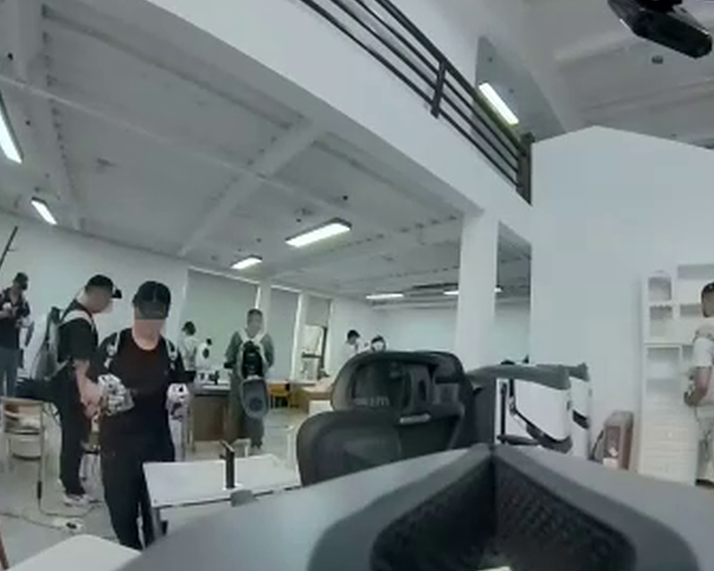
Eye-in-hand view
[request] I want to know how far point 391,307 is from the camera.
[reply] About 5.87 meters
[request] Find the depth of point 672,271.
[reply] About 1.59 meters
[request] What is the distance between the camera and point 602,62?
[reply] About 3.54 meters
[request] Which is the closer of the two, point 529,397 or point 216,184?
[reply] Point 529,397
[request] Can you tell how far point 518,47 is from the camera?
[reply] About 3.24 meters
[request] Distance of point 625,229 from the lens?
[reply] About 2.11 meters
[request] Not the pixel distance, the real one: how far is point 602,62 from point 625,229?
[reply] About 3.81 meters
